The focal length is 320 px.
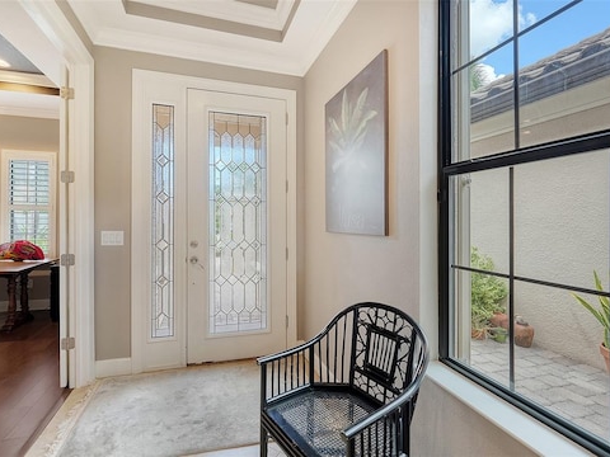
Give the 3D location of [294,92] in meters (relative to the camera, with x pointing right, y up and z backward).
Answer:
(-0.12, 1.27, -2.96)

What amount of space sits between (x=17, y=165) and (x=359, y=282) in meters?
5.04

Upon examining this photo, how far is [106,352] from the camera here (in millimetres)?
2378

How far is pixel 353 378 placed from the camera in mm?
1610

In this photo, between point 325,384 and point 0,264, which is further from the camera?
point 0,264

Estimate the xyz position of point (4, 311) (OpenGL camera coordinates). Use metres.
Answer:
(-4.15, -1.15, -4.01)

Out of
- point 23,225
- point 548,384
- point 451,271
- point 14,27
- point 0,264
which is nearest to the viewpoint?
point 548,384

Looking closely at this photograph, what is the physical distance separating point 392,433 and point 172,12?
295 cm

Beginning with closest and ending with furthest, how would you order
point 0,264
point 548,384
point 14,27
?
point 548,384 → point 14,27 → point 0,264

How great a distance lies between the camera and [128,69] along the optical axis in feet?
8.02

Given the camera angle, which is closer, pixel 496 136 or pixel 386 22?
pixel 496 136

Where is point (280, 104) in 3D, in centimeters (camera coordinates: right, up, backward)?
(-24, 114, -290)

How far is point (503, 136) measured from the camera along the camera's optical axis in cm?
129

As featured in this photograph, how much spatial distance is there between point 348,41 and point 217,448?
2601 millimetres

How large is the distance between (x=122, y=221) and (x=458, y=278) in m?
2.37

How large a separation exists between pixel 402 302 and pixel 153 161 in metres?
2.17

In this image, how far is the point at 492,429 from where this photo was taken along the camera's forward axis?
114cm

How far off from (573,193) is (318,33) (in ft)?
7.01

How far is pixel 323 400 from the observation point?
145 centimetres

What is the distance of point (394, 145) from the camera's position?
170cm

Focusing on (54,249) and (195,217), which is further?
(54,249)

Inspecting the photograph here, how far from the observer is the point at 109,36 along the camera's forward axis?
92.6 inches

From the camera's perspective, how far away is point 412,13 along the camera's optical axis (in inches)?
61.3
